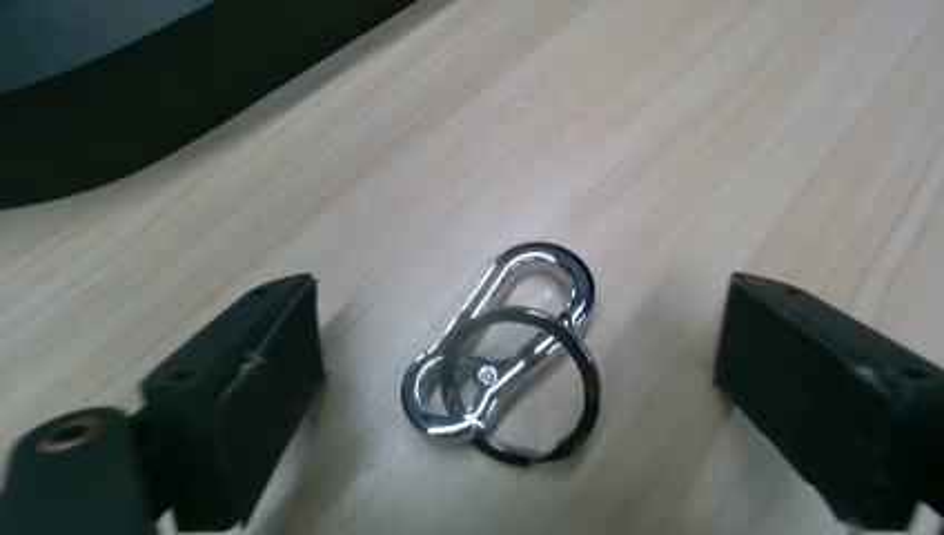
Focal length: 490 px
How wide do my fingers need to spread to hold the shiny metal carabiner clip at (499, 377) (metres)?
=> 0.036 metres.
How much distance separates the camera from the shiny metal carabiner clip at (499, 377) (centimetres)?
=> 10.0 centimetres.
